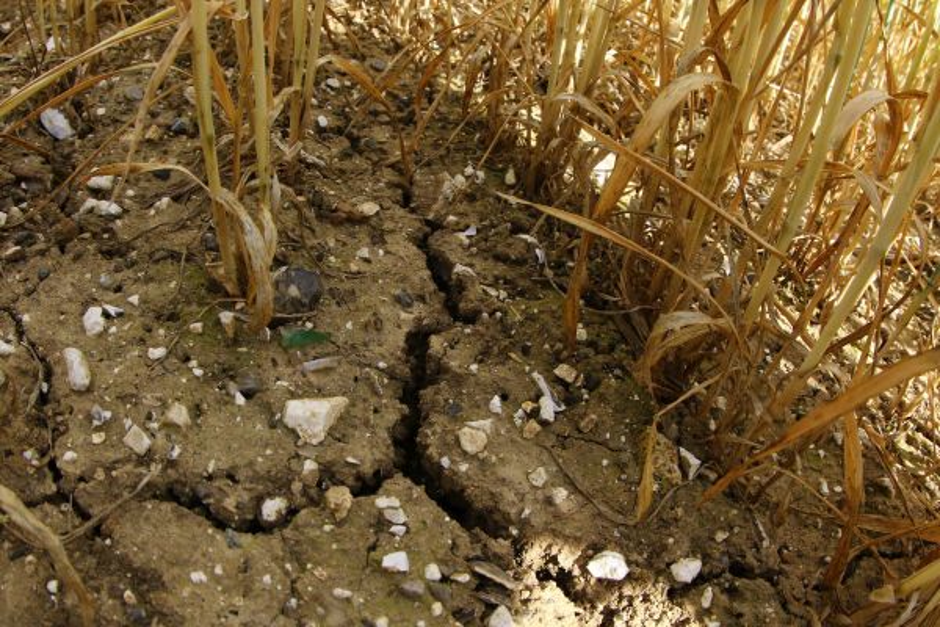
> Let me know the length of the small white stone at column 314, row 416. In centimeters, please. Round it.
Best guess, 2 centimeters.
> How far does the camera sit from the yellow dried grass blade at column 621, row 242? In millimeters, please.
The depth is 449 millimeters.
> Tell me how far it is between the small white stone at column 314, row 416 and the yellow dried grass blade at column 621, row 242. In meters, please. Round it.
I'd say 0.12 meters.
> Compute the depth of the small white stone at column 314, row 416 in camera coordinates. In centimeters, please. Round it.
Maybe 47 centimeters.
